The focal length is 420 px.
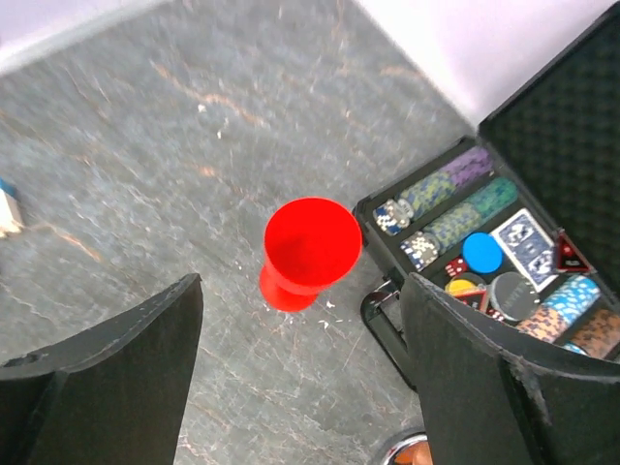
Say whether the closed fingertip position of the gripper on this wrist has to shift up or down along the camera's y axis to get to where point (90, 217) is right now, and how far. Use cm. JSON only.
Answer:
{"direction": "up", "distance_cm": 3.5}

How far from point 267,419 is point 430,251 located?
0.264 meters

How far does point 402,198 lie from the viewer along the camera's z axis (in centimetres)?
50.9

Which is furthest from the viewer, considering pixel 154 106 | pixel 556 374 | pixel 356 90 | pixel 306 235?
pixel 356 90

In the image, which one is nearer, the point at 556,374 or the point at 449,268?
the point at 556,374

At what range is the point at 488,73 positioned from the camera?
1.965 feet

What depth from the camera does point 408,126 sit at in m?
0.615

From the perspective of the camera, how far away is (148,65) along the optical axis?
575 millimetres

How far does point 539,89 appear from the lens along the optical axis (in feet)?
1.620

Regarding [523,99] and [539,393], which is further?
[523,99]

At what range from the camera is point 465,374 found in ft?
0.296

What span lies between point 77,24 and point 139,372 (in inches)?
25.64

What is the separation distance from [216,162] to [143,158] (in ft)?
0.299

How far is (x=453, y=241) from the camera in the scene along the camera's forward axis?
498 millimetres

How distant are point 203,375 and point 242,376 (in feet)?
0.141

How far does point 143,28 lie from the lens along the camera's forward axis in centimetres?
59.2

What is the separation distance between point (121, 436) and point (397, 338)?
1.440ft

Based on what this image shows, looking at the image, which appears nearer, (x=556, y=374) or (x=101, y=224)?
(x=556, y=374)

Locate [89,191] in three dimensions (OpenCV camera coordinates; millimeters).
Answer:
(-269, -50, 507)

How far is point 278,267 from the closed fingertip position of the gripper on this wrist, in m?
0.205

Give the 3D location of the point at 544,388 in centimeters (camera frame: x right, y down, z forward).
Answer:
(3.4, 2.3, 6.1)

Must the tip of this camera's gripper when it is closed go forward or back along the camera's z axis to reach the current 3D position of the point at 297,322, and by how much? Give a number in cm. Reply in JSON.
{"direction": "forward", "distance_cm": 35.0}

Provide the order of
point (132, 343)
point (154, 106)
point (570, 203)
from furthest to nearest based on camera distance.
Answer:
point (154, 106)
point (570, 203)
point (132, 343)

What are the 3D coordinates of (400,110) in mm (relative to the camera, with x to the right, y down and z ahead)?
(134, -180, 621)

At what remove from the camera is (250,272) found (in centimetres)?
50.8

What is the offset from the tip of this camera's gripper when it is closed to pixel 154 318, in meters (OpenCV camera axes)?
(-0.035, 0.003, -0.049)
